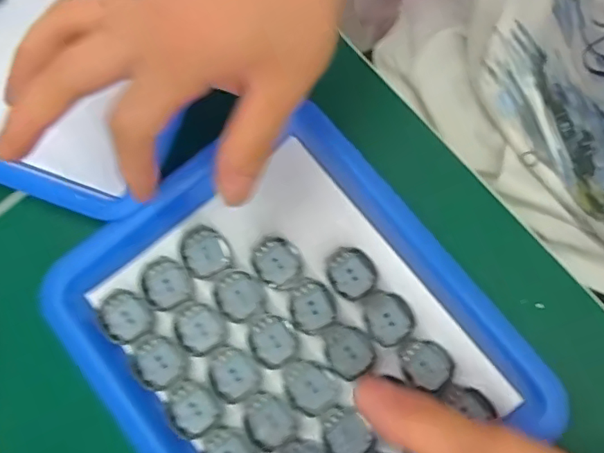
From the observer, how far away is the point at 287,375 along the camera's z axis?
27.8 cm

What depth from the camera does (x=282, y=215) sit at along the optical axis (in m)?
0.30

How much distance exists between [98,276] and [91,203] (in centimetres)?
3.9

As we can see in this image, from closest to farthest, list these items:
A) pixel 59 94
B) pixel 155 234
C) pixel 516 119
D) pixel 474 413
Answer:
pixel 59 94 < pixel 474 413 < pixel 155 234 < pixel 516 119

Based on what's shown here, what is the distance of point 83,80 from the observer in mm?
222

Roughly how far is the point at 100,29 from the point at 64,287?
0.13m

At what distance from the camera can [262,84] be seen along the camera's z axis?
217mm

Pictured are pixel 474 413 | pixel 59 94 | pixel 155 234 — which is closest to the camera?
pixel 59 94

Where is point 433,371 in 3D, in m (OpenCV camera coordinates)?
(0.067, 0.074, 0.277)

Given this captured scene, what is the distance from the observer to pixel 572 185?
1.121ft

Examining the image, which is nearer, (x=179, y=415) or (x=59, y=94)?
(x=59, y=94)

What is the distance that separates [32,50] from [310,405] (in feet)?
0.67

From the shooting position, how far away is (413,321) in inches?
11.04

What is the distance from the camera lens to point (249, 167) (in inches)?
9.28

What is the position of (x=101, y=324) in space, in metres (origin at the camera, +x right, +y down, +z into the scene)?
(-0.103, 0.051, 0.286)

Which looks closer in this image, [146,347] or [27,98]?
[27,98]

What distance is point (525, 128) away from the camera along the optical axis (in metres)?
0.37

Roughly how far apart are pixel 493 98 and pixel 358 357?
0.678 feet

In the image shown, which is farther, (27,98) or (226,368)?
(226,368)

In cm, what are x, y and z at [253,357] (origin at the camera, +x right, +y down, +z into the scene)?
(-2.5, 6.8, 28.5)

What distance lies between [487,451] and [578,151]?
23.0cm

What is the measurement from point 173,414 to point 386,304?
121 mm

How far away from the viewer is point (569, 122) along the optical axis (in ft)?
1.13
